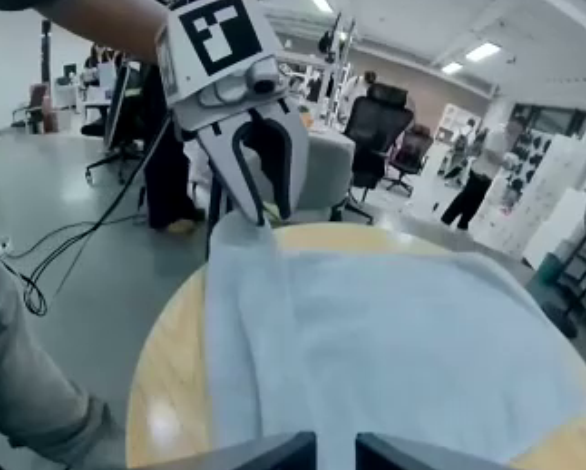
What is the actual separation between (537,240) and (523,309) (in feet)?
10.64

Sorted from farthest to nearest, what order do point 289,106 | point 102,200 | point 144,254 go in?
point 102,200 > point 144,254 > point 289,106

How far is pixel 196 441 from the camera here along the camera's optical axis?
14.2 centimetres

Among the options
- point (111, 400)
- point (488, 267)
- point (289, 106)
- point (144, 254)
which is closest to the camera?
point (289, 106)

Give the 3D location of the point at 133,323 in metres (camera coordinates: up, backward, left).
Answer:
(-0.365, -1.131, 0.733)

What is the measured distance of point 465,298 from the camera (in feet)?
1.11

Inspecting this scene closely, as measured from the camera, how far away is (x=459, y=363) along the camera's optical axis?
0.770 feet

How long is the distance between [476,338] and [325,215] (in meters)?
0.85

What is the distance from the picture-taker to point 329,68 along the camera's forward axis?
2309 mm

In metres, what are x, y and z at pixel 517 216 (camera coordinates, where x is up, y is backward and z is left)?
(0.409, -3.091, -3.052)

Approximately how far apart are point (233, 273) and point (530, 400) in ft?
1.17

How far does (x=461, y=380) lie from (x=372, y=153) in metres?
1.88

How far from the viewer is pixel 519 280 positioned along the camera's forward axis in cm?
210.8

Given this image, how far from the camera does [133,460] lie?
12.4cm

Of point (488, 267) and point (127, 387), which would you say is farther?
point (127, 387)

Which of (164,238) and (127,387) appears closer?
(127,387)

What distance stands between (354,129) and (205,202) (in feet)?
4.22

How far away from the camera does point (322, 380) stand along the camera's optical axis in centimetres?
19.8

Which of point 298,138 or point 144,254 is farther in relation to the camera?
point 144,254

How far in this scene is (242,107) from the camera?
0.25 m

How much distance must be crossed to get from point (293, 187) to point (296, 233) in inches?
5.14

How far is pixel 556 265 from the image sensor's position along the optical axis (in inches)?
82.71

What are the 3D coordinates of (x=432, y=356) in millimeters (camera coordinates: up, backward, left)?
(-121, -238, -143)
